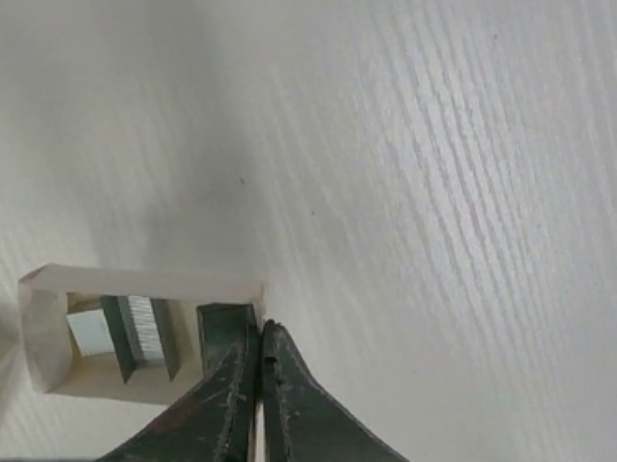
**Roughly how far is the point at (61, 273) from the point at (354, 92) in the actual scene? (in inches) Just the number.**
3.5

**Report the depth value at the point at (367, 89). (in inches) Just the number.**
6.9

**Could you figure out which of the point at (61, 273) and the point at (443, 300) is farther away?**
point at (443, 300)

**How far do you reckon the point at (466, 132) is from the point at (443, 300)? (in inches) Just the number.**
1.9

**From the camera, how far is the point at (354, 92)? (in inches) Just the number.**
6.9

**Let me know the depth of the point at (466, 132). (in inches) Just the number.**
7.1

